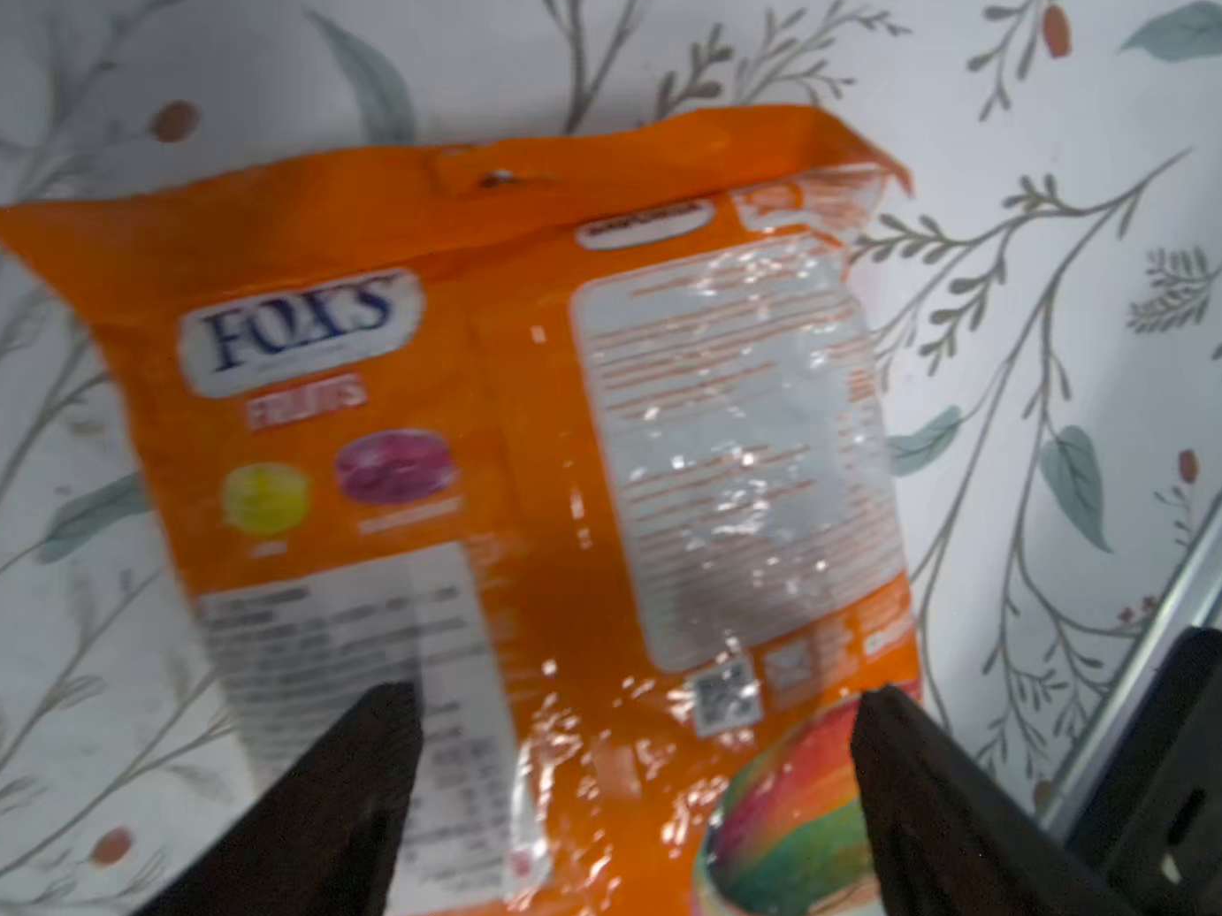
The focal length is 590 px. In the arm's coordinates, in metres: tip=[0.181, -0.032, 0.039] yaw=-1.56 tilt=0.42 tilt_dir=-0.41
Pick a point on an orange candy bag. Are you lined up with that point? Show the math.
Orange candy bag: at (494, 379)
Going straight down, the gripper lands at: (642, 697)
Gap right in the image ≈ -0.023 m
Gap up in the image ≈ 0.050 m
Image right, in the arm's axes = (cos(yaw), sin(yaw)) = (cos(-1.56), sin(-1.56)) = (0.011, -1.000)
Image up, in the arm's axes = (-sin(yaw), cos(yaw)) = (1.000, 0.011)
Move = gap right · image right + gap up · image up = -0.023 · (0.011, -1.000) + 0.050 · (1.000, 0.011) = (0.050, 0.024) m
Target = tip + move = (0.181, -0.032) + (0.050, 0.024) = (0.231, -0.008) m
Length of the move = √(0.050² + 0.024²) = 0.055 m
Lined up (within 0.02 m)? 0.055 ≥ 0.02, so no
